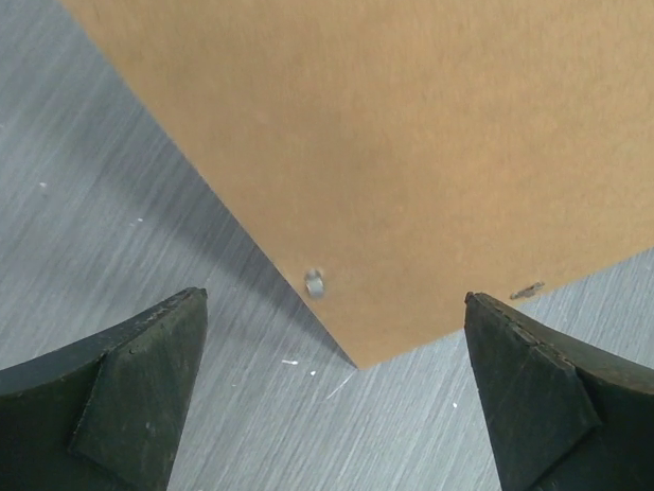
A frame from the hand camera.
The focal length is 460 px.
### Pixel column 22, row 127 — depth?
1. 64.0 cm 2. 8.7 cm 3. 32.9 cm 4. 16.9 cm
3.

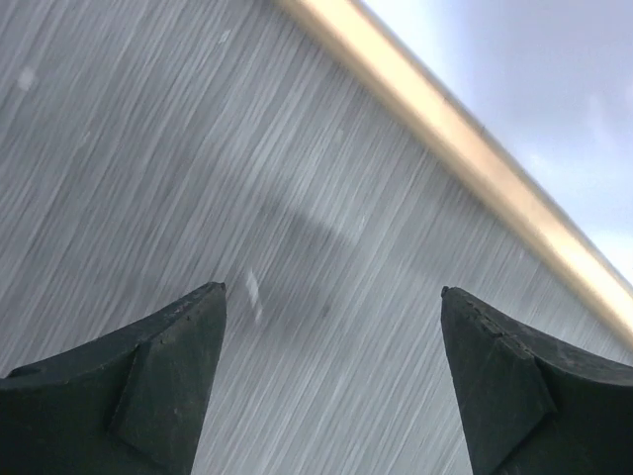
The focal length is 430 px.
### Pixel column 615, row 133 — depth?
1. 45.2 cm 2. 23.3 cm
2.

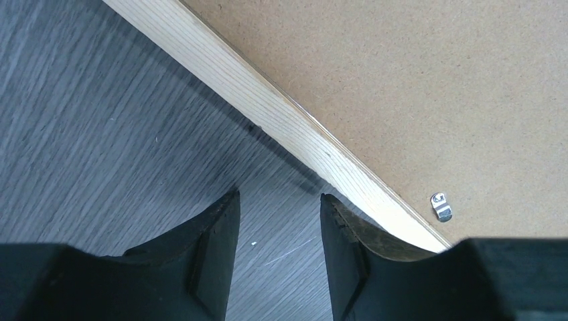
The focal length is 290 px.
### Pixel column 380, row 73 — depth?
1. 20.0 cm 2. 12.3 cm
2.

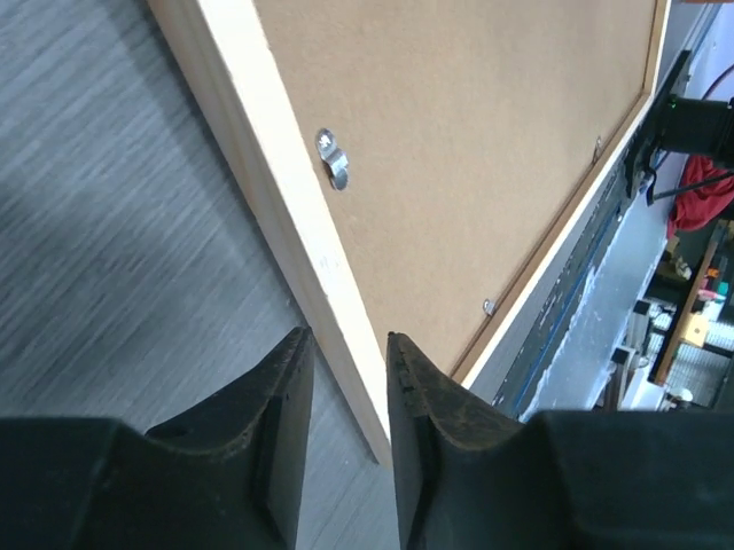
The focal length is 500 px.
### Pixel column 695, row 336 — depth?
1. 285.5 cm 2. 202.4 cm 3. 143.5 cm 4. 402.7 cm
1.

